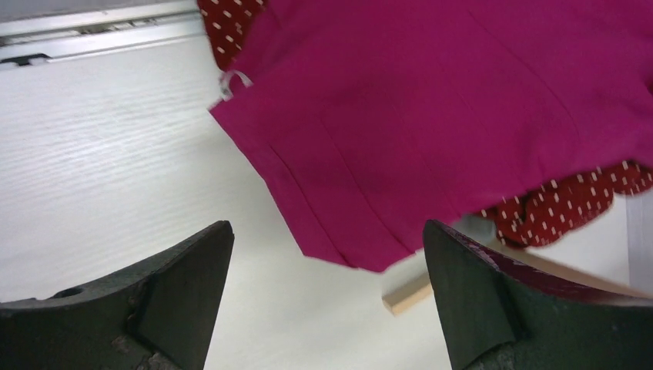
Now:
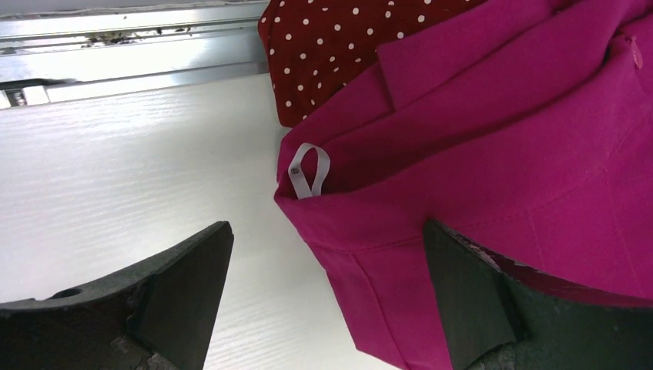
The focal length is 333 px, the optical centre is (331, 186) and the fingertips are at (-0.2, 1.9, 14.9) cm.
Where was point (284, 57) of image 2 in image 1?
[213, 17]
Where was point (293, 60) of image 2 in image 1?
[219, 18]
